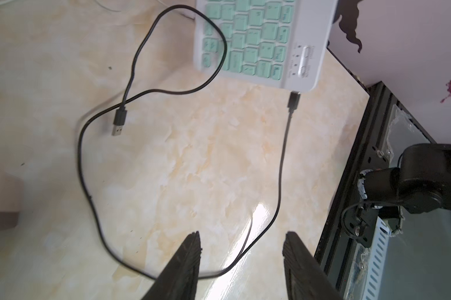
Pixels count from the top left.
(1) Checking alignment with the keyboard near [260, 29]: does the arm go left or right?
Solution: Pretty sure it's right.
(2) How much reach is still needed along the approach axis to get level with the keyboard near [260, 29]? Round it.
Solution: Still 17 centimetres.
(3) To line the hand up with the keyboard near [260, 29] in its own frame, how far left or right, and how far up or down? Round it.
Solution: The gripper should go 2 centimetres right and 9 centimetres up.
